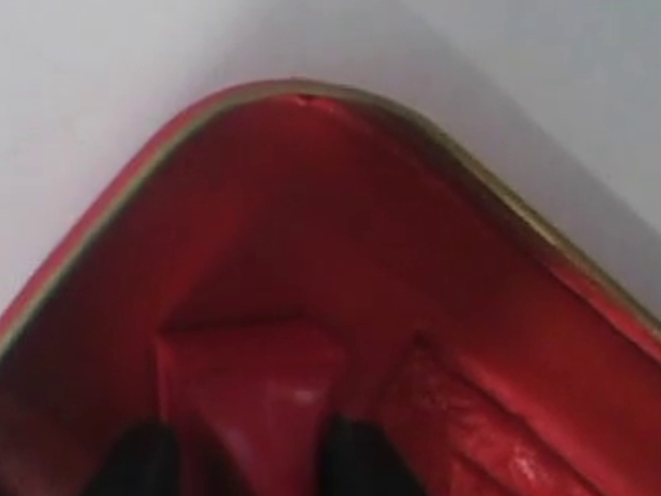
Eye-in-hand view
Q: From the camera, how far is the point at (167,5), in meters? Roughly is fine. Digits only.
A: 0.14
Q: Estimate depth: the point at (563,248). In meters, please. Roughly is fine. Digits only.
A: 0.15
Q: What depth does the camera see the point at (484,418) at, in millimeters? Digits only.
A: 146
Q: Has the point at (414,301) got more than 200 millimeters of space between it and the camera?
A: No
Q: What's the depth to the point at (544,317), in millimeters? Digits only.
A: 145
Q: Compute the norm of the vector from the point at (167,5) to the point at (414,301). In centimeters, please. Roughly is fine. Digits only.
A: 5
